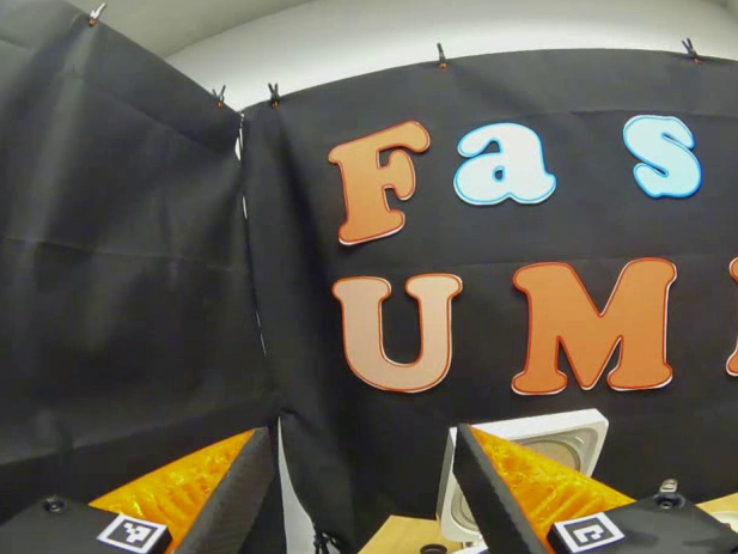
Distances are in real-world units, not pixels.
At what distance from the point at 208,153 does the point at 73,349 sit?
669 mm

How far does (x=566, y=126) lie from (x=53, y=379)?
1174 millimetres

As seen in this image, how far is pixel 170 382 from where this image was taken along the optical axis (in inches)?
26.13

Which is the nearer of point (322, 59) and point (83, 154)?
point (83, 154)

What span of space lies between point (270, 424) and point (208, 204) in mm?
682

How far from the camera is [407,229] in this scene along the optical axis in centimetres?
88.1

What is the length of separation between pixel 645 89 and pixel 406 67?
675 millimetres

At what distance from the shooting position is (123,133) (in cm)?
62.7

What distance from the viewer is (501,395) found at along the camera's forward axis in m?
0.742

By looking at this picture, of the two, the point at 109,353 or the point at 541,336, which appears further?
the point at 541,336

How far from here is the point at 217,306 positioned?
0.855 meters

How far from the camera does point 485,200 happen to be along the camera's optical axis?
2.689 ft

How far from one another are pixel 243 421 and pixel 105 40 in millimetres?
1090

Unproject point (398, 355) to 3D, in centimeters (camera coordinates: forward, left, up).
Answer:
(85.6, -6.9, -20.5)

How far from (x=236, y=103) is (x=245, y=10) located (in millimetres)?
611

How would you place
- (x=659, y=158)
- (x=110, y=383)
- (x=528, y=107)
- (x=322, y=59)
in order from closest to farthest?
1. (x=110, y=383)
2. (x=659, y=158)
3. (x=528, y=107)
4. (x=322, y=59)

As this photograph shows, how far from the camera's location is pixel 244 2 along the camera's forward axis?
1.109m

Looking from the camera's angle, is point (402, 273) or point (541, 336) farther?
point (402, 273)

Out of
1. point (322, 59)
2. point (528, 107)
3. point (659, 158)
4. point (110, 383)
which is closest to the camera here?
point (110, 383)

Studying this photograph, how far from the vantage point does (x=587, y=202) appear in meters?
0.729

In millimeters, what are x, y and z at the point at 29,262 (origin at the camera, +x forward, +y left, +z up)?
(420, 526, 24)

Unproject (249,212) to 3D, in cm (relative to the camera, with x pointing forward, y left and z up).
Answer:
(102.5, 33.6, 20.7)

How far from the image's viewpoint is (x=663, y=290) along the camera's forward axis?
0.629 meters
